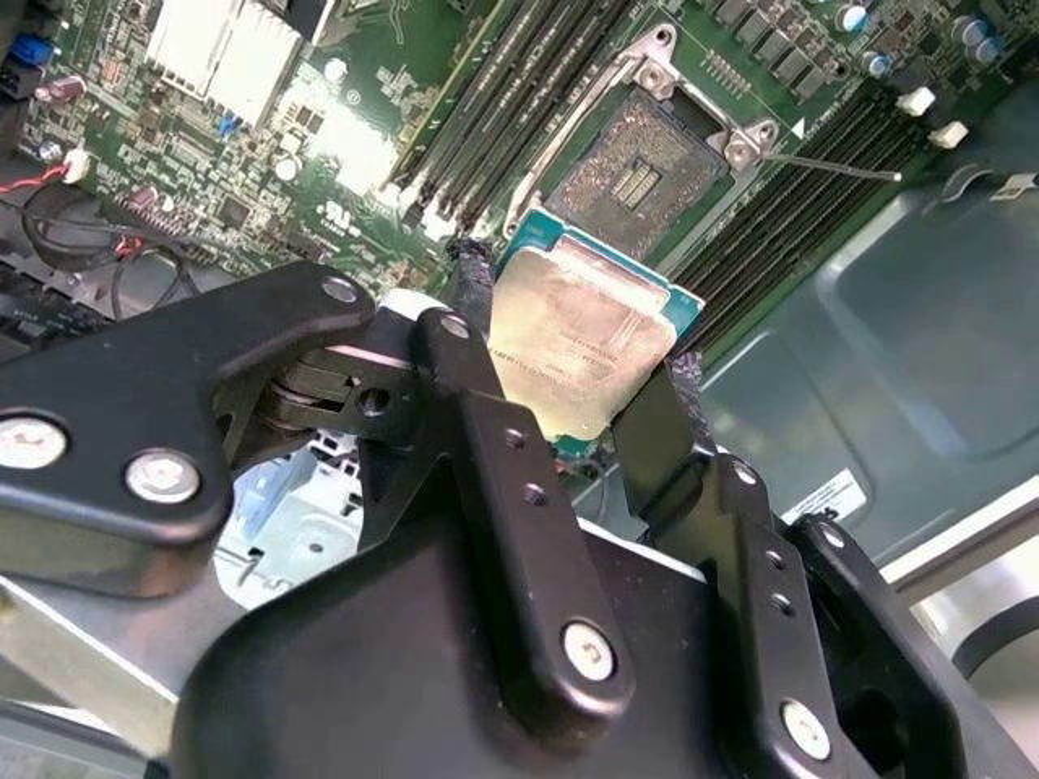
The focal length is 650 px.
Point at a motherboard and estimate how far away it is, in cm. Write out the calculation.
Pixel: (354, 137)
Opposite edges: (86, 176), (918, 176)
Apparent size = 918 - 86 = 832 px
Actual size ≈ 34.7 cm
Depth = focal length × actual size / apparent size = 650 × 34.7 / 832 = 27.1 cm
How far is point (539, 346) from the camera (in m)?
0.14
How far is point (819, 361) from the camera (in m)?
0.26
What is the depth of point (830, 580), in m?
0.10
